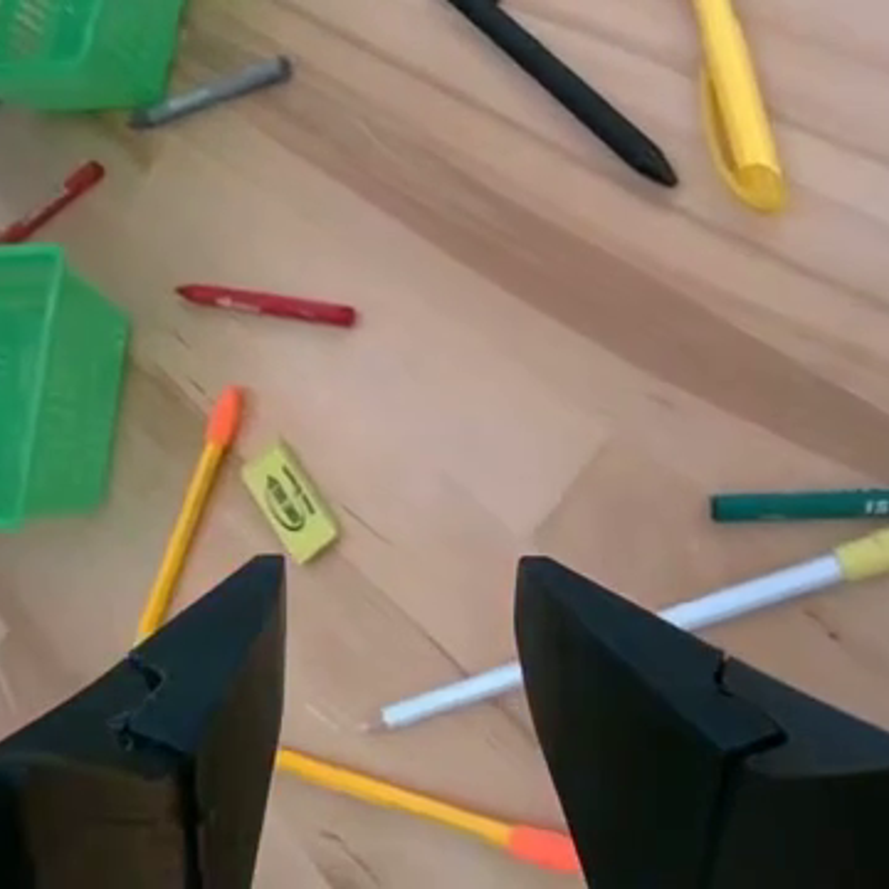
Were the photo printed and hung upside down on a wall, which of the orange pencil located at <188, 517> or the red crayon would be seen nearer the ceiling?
The orange pencil

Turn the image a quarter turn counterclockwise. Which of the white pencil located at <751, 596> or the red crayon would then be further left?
The red crayon

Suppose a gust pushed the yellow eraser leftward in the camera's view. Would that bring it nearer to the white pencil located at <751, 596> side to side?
No

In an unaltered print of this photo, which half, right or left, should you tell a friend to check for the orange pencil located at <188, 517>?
Left

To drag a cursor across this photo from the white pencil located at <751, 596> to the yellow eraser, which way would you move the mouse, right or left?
Left

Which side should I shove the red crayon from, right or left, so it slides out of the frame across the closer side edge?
Right

